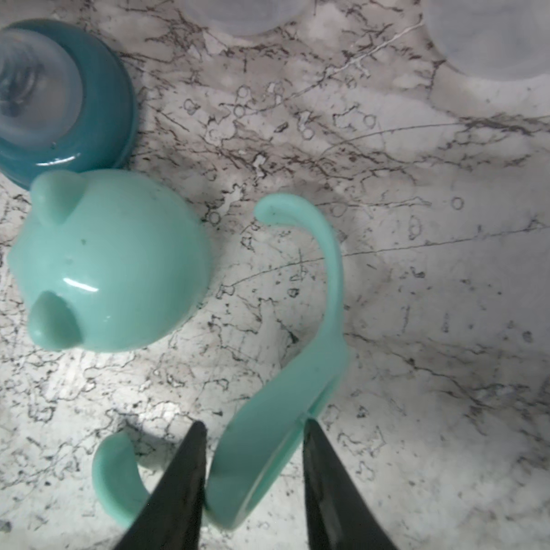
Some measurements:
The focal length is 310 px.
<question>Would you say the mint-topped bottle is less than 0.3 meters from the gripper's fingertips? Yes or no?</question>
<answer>yes</answer>
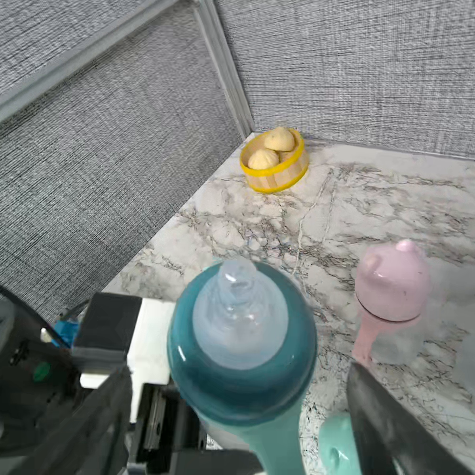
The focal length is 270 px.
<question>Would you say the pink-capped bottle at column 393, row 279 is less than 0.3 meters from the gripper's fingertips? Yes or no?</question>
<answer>yes</answer>
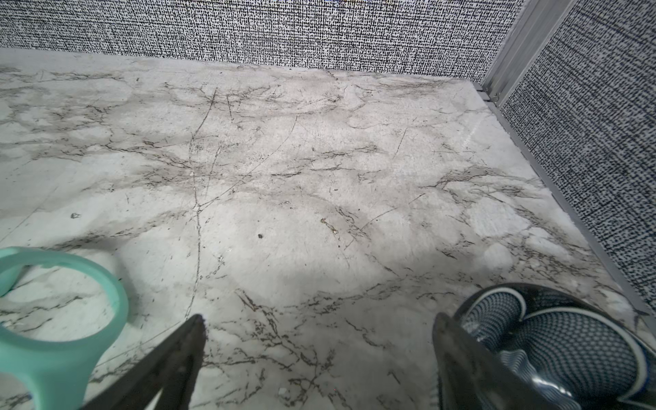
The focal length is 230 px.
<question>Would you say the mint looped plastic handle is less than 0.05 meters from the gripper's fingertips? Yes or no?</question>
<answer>no</answer>
